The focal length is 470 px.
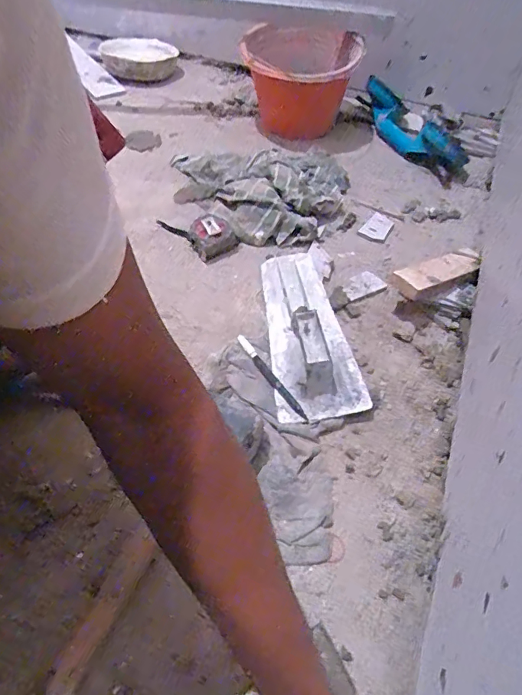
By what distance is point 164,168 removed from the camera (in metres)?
0.913

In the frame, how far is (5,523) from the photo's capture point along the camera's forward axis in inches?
18.53

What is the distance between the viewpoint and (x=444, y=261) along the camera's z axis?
28.17 inches

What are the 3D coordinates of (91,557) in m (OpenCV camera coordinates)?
(-0.168, 0.208, 0.469)

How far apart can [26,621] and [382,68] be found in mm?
1296

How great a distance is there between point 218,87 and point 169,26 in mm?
239

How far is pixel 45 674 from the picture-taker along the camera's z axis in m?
0.411

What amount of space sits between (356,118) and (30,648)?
3.644ft

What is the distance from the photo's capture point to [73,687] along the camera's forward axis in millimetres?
407

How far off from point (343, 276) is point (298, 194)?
162 millimetres

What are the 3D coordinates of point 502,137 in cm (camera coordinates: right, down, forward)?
(48.3, -42.1, 94.8)

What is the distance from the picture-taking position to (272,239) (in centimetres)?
78.6

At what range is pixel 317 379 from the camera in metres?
0.565

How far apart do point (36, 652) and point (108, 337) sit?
0.333m

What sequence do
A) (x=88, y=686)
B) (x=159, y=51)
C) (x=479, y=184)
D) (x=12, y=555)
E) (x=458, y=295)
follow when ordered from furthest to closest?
(x=159, y=51) > (x=479, y=184) > (x=458, y=295) > (x=12, y=555) > (x=88, y=686)

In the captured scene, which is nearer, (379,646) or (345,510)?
(379,646)

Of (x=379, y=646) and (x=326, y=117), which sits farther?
(x=326, y=117)

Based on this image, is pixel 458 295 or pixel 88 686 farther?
pixel 458 295

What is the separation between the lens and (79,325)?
0.862ft

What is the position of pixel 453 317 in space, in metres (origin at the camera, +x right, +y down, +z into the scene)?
(0.275, -0.043, 0.679)

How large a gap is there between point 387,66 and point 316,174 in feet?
1.662

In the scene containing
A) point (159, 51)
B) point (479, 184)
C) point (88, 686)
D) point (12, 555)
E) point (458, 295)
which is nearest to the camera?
point (88, 686)

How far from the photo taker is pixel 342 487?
1.720 ft
